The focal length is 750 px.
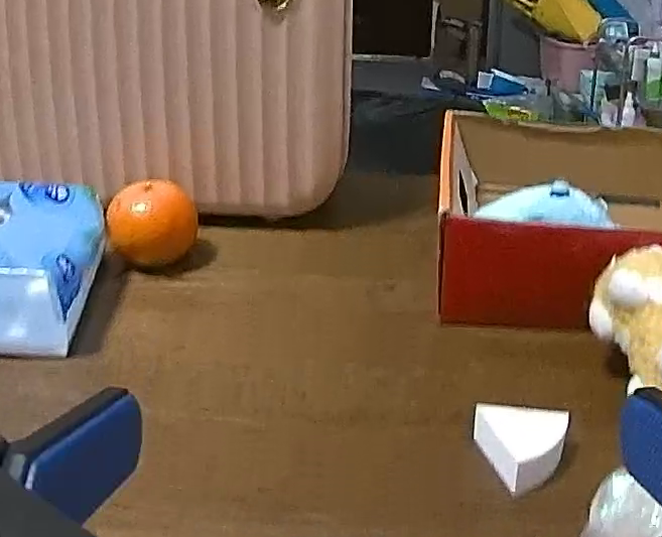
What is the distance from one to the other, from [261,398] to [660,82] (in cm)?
178.9

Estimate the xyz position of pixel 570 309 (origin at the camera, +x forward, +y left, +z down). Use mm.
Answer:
(424, -139, 25)

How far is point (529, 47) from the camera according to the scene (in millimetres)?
2880

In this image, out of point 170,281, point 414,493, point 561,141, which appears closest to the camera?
point 414,493

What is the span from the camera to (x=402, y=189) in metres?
0.638

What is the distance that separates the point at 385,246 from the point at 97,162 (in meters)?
0.224

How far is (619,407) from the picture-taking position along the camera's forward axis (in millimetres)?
366

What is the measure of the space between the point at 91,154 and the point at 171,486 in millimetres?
305

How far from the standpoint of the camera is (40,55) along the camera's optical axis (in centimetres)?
51.0

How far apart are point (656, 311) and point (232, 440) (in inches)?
8.34

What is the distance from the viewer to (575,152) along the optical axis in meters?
0.603

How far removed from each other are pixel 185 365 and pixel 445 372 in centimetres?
14.0

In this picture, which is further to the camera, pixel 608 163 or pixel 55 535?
pixel 608 163

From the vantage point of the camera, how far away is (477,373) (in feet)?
1.310

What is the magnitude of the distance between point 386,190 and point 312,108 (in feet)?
0.449

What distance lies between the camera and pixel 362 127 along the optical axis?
1.332 meters

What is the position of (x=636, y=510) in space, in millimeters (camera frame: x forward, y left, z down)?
(239, -105, 86)

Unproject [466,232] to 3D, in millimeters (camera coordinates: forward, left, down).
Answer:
(411, -74, -20)

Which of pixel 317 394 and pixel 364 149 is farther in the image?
pixel 364 149

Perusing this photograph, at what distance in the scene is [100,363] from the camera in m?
0.404

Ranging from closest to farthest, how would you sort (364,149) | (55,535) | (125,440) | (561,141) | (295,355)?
(55,535) < (125,440) < (295,355) < (561,141) < (364,149)

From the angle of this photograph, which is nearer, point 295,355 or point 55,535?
point 55,535

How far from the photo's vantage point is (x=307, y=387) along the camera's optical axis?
0.388 metres
